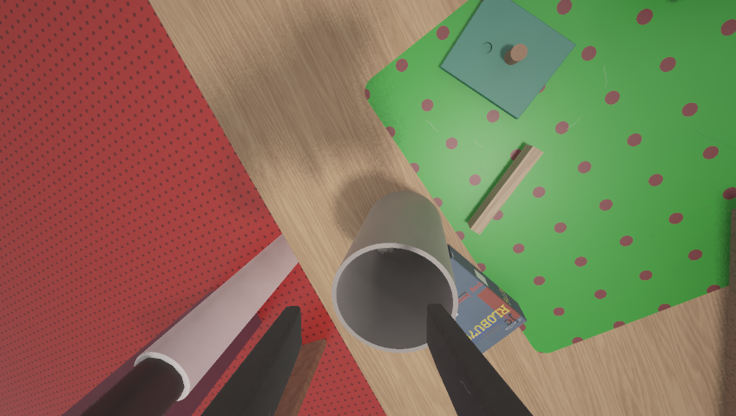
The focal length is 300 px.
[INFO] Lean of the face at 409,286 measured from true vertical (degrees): 0
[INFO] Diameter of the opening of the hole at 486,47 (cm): 1
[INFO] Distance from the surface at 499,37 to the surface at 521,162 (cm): 11
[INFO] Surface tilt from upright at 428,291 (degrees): 0
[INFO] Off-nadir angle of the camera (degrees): 20
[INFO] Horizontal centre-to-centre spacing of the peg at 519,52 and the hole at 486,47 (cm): 2
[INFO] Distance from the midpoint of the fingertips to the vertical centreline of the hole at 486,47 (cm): 16
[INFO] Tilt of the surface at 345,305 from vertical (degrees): 0
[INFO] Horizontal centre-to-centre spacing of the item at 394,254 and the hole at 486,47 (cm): 18
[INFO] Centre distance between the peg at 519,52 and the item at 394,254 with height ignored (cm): 18
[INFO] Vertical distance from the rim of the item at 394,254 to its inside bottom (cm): 13
